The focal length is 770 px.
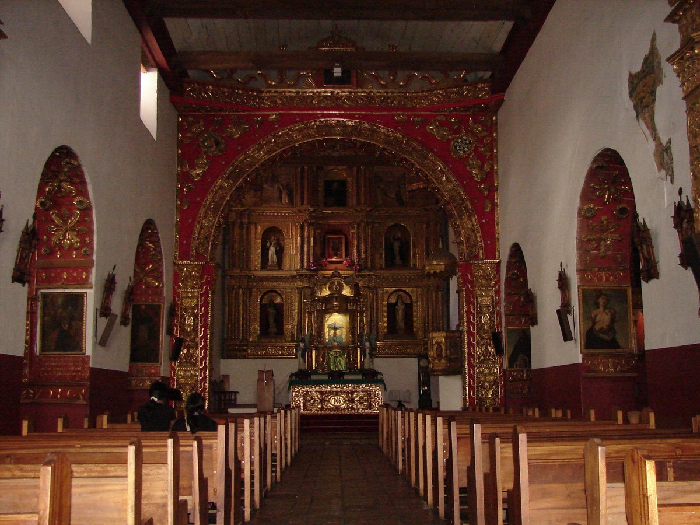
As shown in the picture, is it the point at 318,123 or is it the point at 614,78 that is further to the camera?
the point at 318,123

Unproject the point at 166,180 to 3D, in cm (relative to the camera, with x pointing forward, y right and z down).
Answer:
(1541, -367, -164)

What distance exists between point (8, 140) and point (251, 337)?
1498 cm

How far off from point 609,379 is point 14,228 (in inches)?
323

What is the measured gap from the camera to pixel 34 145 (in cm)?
870

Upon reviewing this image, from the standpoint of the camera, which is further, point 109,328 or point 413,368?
point 413,368

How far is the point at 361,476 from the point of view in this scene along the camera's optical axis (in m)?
10.6

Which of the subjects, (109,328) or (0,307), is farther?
(109,328)

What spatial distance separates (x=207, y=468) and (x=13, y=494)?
121 inches

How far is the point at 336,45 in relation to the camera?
15734 mm

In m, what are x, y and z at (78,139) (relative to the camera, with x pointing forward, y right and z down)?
(10.12, -3.56, -1.62)

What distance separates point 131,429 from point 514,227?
9292 millimetres

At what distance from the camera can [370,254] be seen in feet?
76.1

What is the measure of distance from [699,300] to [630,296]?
3.75 meters

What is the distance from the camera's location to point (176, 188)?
16109 mm

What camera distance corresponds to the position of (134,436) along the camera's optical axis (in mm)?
6121

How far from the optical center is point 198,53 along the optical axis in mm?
15078

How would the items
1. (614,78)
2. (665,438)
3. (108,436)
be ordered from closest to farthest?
(665,438) → (108,436) → (614,78)

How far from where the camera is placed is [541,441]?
440cm

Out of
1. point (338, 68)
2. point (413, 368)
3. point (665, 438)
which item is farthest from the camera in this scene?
point (413, 368)

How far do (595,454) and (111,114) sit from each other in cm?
1015

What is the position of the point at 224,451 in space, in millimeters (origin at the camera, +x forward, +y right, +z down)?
(6379, -1040, 1561)

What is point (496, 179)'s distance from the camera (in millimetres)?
16406
